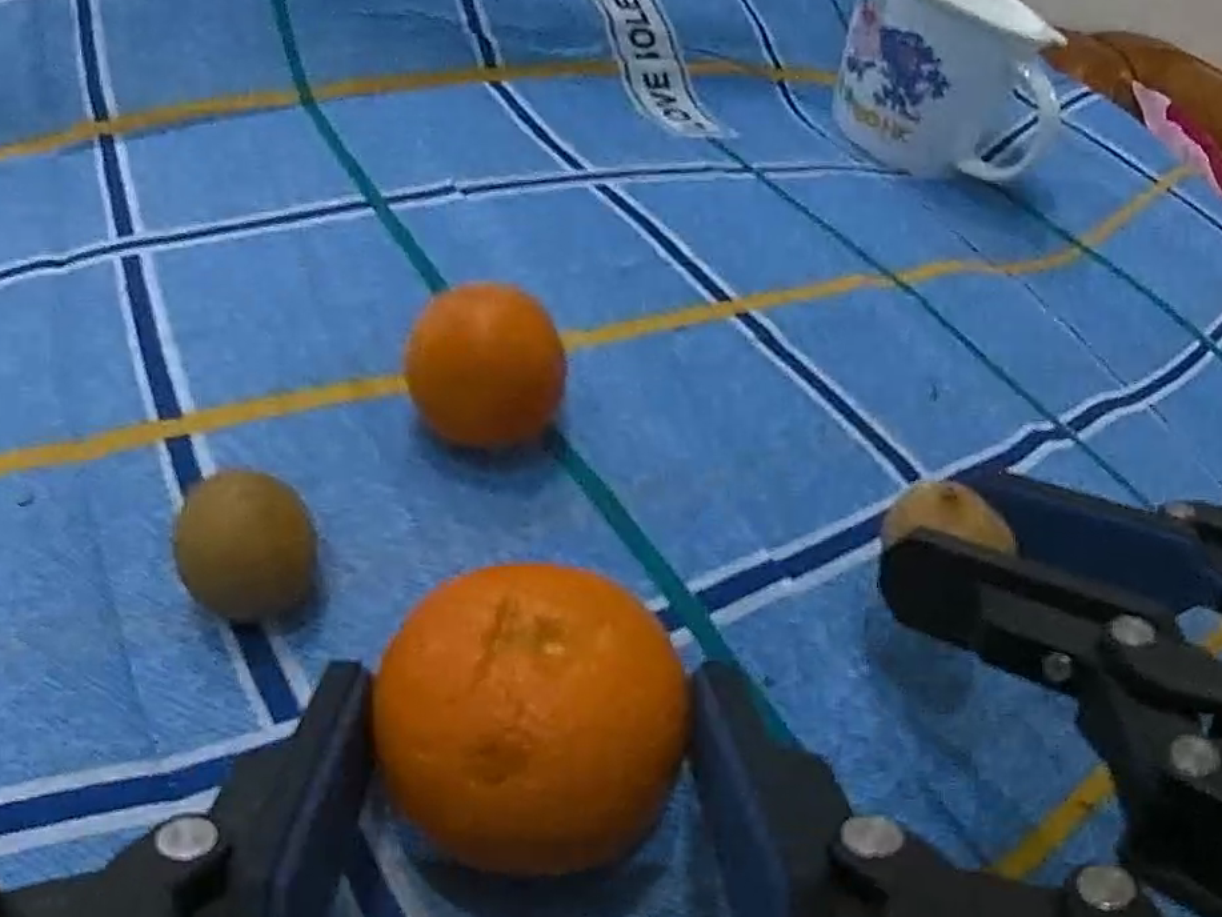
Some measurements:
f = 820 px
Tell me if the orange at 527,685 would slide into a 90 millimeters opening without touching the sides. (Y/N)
Y.
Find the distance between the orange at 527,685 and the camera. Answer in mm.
About 101 millimeters.
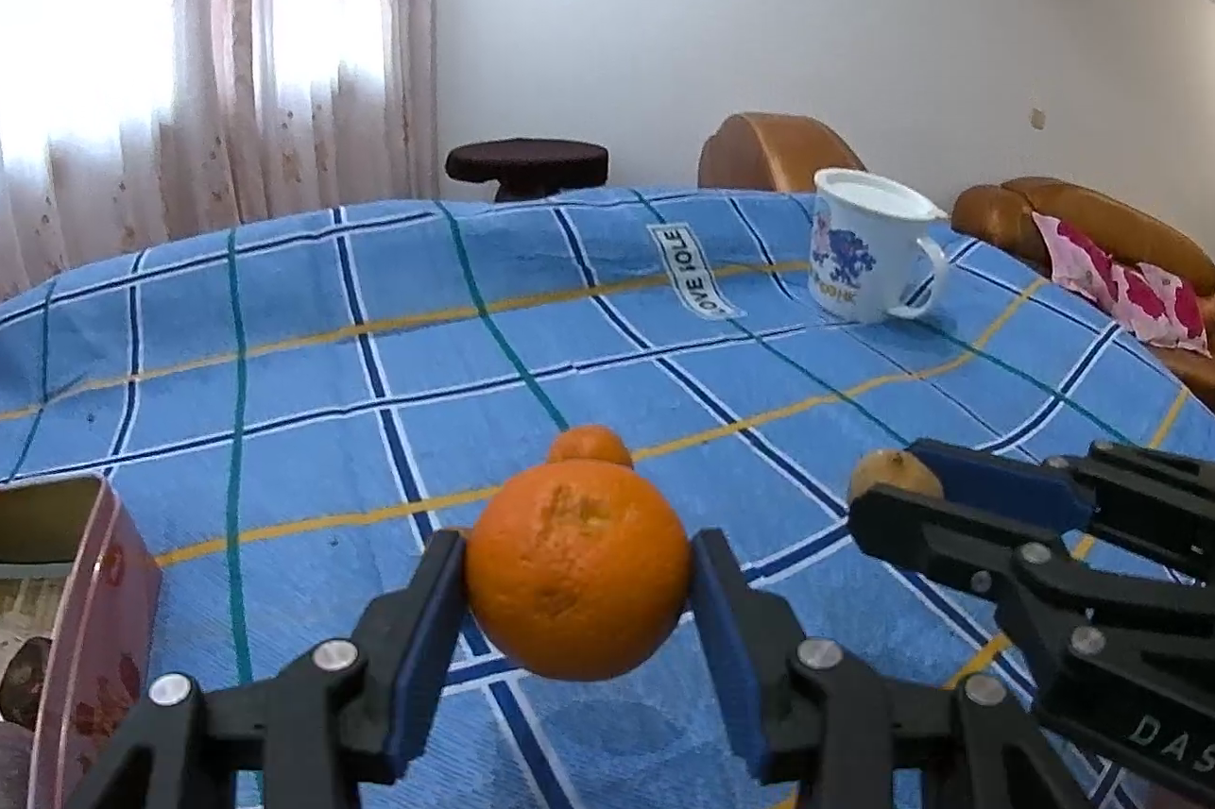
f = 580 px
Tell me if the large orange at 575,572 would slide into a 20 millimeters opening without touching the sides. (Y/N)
N.
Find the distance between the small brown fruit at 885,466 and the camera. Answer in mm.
About 132 millimeters.
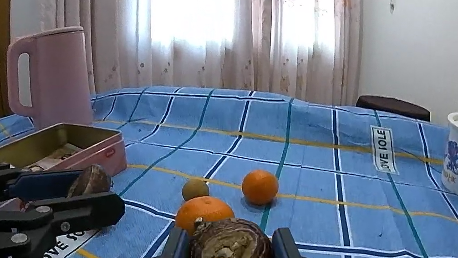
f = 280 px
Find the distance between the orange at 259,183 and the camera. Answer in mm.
About 271 millimeters.
